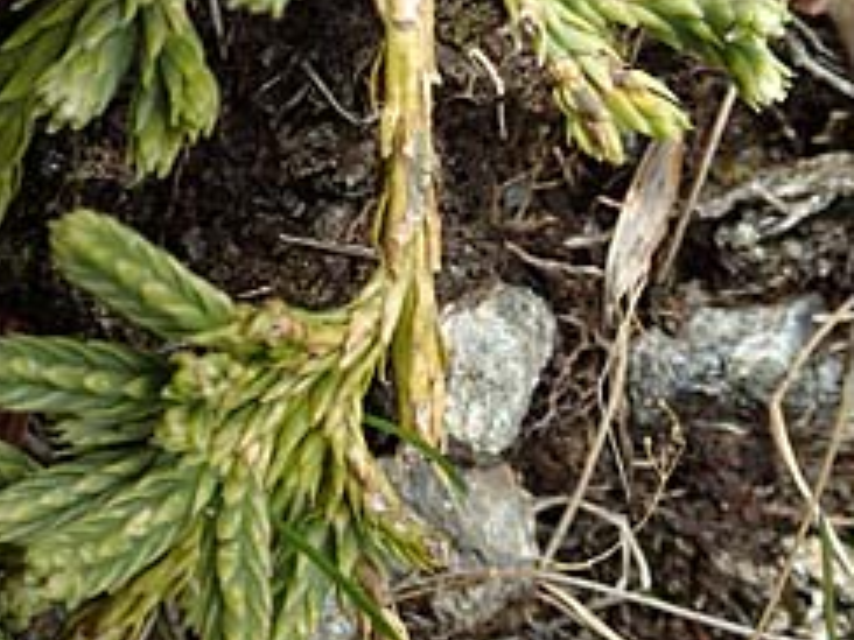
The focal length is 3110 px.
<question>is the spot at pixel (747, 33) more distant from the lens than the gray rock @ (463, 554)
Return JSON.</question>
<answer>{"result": false}</answer>
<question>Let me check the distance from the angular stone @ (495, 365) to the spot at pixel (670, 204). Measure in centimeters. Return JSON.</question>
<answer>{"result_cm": 2.0}</answer>
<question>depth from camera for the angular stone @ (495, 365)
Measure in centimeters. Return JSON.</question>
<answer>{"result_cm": 25.5}</answer>
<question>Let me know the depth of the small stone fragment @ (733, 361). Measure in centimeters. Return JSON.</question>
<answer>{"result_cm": 26.0}</answer>
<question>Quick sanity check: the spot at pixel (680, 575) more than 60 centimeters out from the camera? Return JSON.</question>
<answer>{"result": false}</answer>
